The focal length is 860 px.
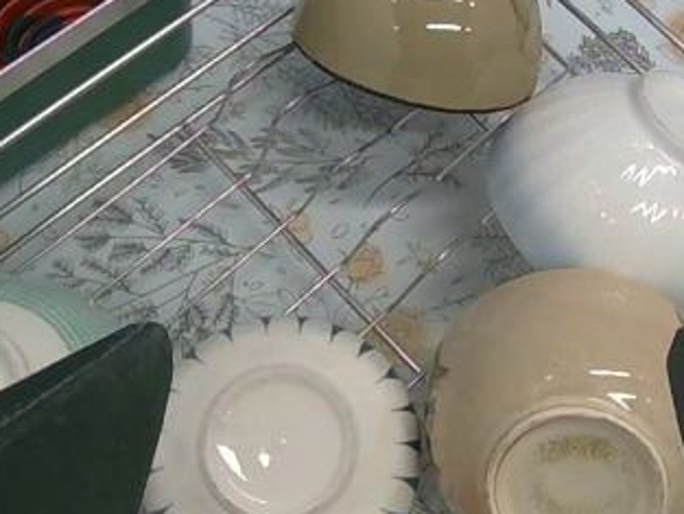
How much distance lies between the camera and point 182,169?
42.6 centimetres

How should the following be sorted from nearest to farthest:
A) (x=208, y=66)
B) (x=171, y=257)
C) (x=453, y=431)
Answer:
(x=453, y=431) < (x=171, y=257) < (x=208, y=66)

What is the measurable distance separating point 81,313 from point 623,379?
0.681ft

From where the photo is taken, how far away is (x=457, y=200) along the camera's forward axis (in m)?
0.429

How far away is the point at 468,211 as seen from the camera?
427 millimetres

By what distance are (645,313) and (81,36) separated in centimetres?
23.0

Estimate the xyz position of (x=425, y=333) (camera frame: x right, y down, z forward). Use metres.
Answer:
(0.040, 0.036, 0.406)

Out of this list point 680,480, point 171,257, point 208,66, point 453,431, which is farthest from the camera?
point 208,66

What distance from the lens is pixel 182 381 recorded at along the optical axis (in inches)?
12.74

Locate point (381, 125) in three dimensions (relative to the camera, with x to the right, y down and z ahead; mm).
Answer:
(21, -67, 440)

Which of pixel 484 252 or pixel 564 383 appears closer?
pixel 564 383

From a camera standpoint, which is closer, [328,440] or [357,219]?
[328,440]

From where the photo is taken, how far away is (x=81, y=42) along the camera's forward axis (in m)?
0.330

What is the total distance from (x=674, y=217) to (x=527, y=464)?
0.357 ft

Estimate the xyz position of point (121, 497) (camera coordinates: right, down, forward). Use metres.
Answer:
(-0.033, 0.036, 0.133)

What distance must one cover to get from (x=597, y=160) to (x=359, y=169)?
5.75 inches

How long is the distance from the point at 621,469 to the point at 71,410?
203mm

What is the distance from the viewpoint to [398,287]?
0.413 m

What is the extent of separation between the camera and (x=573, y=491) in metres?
0.276

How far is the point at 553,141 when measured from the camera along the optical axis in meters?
0.325

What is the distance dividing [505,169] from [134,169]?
0.187 metres

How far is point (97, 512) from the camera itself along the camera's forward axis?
124 mm

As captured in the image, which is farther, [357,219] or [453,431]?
[357,219]
